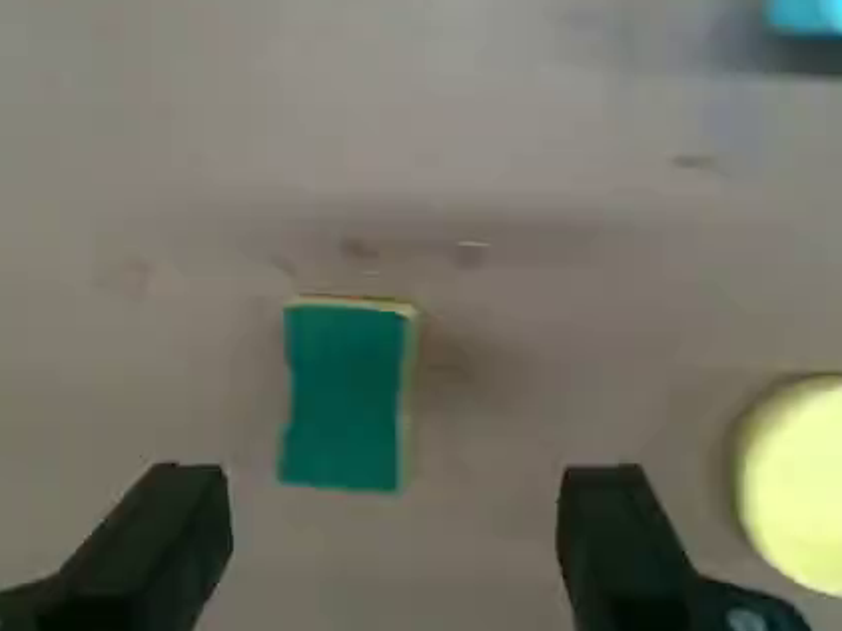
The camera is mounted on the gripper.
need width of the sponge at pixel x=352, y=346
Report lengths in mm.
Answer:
61 mm.
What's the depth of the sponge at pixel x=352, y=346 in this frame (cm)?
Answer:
41.1 cm.
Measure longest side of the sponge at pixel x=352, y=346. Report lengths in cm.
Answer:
10.3 cm.
